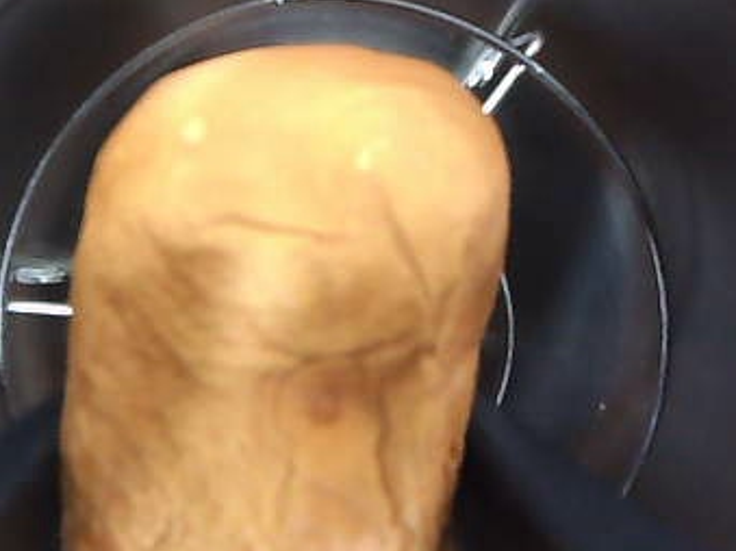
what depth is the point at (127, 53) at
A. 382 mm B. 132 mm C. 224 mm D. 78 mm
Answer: B
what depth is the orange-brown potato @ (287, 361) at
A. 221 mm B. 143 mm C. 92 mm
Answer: C
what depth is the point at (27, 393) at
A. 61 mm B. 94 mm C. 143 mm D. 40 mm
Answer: C
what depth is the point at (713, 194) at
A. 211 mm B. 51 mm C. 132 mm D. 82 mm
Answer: C
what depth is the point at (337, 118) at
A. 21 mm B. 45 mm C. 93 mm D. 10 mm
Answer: C
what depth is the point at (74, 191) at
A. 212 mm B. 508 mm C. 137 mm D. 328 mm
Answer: C
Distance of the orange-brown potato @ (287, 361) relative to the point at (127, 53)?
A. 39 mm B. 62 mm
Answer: B
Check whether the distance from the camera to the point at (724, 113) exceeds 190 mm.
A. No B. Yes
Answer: A
